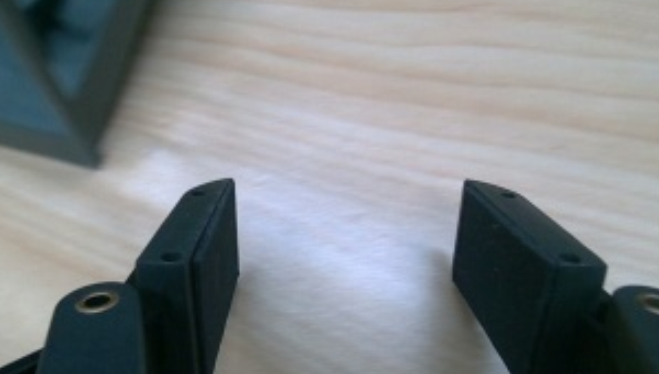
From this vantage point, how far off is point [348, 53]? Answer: The depth is 5.8 inches.
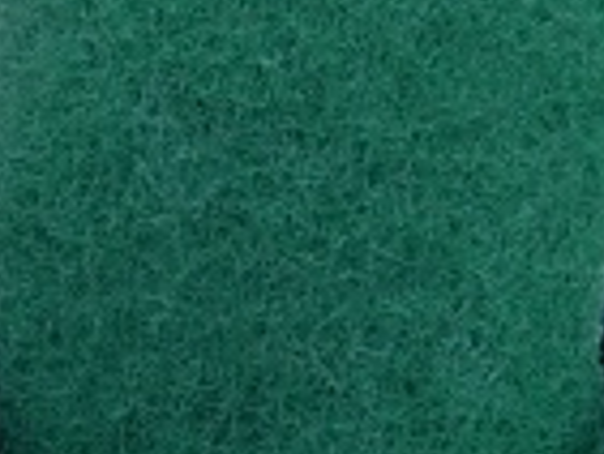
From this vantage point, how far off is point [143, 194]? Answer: The depth is 2.8 inches.
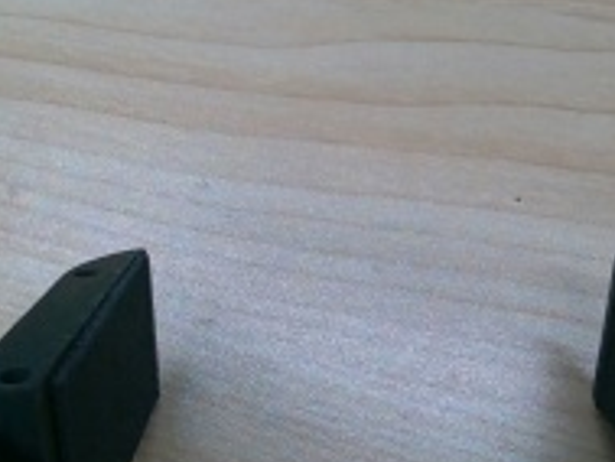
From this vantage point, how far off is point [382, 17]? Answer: The depth is 5.7 inches.
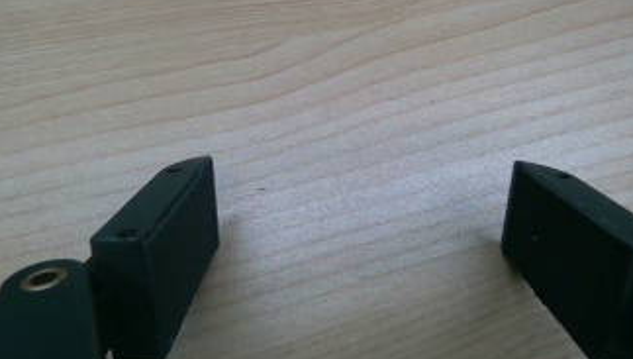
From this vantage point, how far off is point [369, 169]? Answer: The depth is 4.5 inches.
